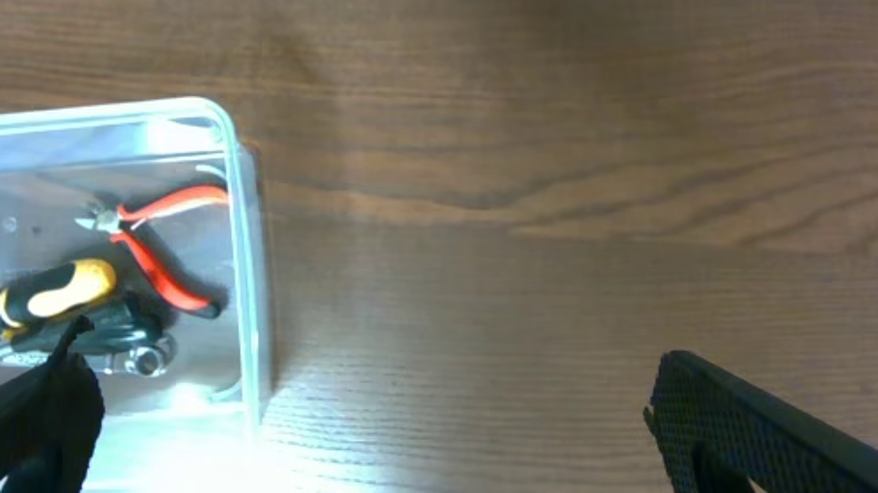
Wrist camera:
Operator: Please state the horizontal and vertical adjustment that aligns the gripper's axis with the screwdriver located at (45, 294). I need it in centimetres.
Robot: 18.4 centimetres left, 11.7 centimetres down
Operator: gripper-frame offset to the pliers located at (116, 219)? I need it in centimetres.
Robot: 16.3 centimetres left, 9.9 centimetres down, 25.2 centimetres forward
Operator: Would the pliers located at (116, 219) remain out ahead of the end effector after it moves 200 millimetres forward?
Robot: yes
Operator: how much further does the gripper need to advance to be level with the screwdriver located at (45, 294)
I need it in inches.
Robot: 7.7 inches
